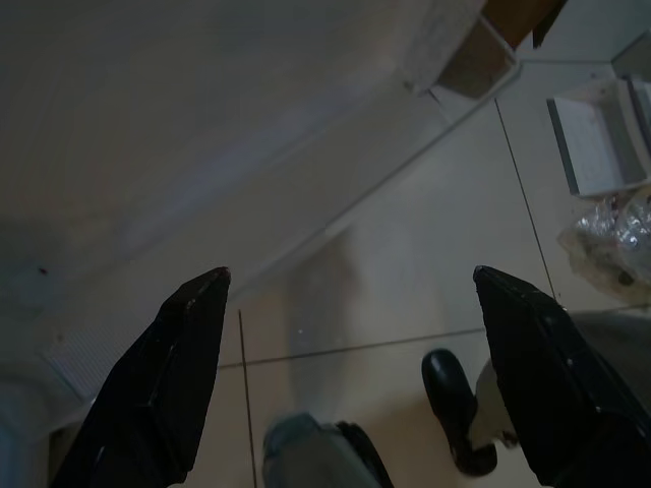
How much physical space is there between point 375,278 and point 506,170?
1.189 ft

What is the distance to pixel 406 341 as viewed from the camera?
2.145 feet

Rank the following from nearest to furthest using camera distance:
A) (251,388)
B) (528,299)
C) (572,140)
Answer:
(528,299)
(251,388)
(572,140)

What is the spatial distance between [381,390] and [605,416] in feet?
1.95

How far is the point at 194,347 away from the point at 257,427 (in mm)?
543

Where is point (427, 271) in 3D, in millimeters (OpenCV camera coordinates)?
(173, 46, 693)

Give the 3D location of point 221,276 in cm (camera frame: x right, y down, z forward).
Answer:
(-2.7, 0.8, 10.4)

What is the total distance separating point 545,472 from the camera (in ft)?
0.24

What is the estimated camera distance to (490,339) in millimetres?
99

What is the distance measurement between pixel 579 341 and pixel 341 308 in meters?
0.57

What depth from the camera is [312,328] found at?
24.60 inches

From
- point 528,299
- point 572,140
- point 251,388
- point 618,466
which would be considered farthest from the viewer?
point 572,140

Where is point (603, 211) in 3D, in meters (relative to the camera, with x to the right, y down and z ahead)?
(0.540, -0.065, 0.777)

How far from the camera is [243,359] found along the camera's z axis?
1.934ft

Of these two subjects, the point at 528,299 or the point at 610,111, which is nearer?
the point at 528,299

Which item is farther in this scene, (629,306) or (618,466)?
(629,306)

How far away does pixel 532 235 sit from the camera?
765mm

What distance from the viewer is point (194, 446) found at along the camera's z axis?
8.1cm

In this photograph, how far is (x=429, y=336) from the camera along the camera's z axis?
66.5 centimetres

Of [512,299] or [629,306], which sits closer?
[512,299]

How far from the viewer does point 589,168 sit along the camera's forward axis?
80.7cm

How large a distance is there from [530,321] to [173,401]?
71 mm

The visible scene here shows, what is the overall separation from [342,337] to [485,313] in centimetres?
54.4
